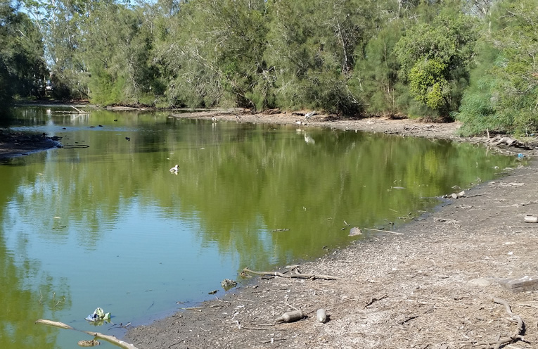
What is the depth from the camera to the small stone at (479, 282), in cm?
685.2
